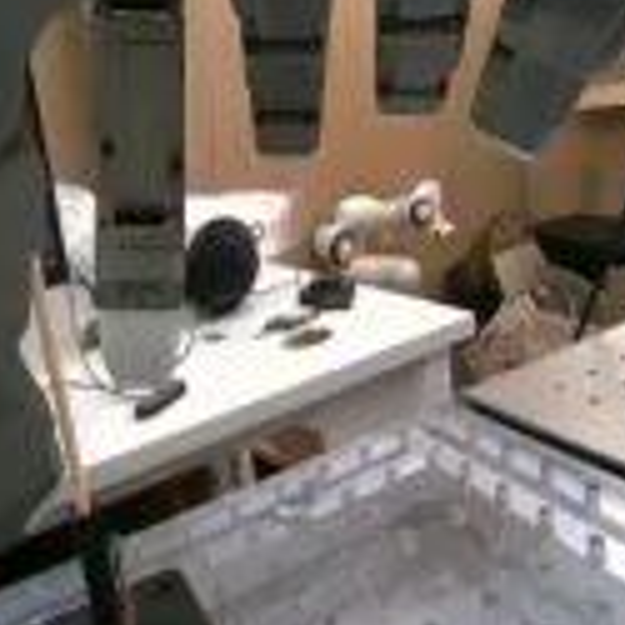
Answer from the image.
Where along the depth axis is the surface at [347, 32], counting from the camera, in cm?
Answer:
Approximately 277.5 cm.
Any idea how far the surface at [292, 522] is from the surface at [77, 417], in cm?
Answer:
Approximately 45.9 cm.
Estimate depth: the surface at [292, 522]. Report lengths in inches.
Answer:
Approximately 12.4 in.
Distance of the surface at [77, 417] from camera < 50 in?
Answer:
Yes.
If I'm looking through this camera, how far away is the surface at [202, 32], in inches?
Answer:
Approximately 97.6 in.
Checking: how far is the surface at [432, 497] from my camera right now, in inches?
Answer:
Approximately 12.4 in.
